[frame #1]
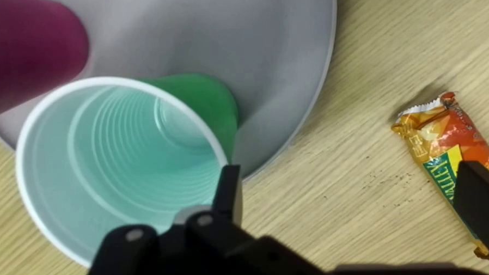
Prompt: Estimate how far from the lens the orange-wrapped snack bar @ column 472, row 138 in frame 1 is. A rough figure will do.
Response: 243 millimeters

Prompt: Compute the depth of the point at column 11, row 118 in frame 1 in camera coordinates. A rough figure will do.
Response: 309 millimeters

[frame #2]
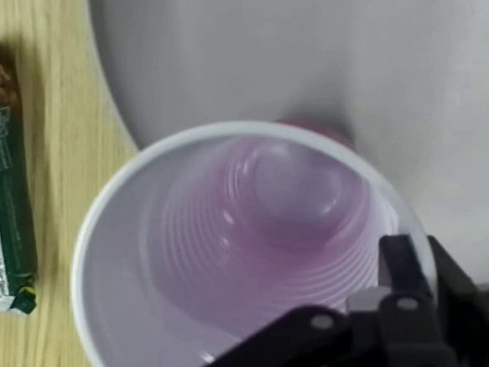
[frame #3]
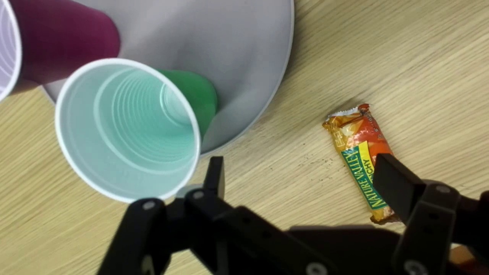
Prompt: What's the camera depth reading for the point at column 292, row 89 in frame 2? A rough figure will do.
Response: 272 millimeters

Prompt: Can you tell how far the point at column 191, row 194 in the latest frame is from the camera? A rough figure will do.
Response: 116 millimeters

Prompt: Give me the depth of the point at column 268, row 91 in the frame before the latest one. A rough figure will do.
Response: 274 millimeters

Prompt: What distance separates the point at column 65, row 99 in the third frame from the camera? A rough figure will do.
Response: 168 millimeters

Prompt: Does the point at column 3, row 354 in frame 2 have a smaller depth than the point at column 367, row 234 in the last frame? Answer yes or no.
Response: no

